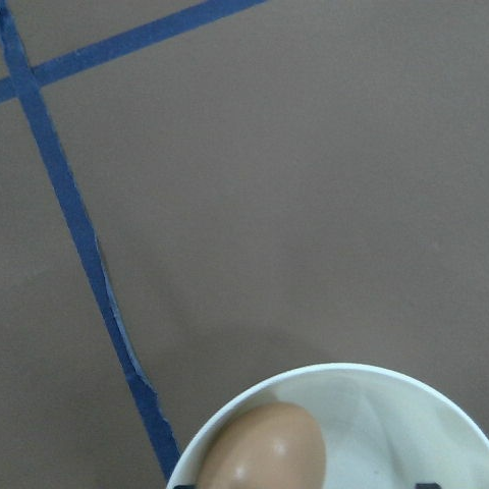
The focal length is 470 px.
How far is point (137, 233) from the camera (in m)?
0.208
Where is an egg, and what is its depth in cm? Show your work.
Location: (266, 448)
Edges: (212, 445), (324, 445)
Size in the image = 324 - 212 = 112 px
Real size ≈ 4.3 cm
Depth = focal length * real size / size in the image = 470 * 4.3 / 112 = 18.0 cm
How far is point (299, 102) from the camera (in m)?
0.214
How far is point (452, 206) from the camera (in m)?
0.213
